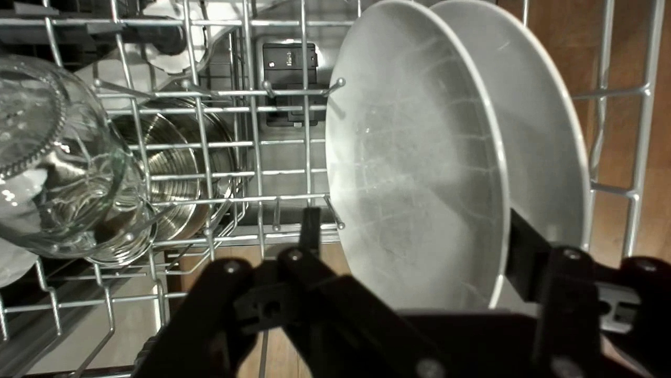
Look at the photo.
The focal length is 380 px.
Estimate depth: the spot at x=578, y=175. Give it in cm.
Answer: Roughly 14 cm.
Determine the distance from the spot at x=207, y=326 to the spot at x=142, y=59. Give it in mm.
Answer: Roughly 297 mm.
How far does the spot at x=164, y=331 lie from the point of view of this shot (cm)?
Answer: Roughly 9 cm.
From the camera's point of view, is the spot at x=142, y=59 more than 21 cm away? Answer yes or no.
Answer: Yes.
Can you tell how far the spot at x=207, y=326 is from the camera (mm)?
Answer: Roughly 88 mm.
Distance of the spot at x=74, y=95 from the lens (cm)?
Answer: Roughly 17 cm.
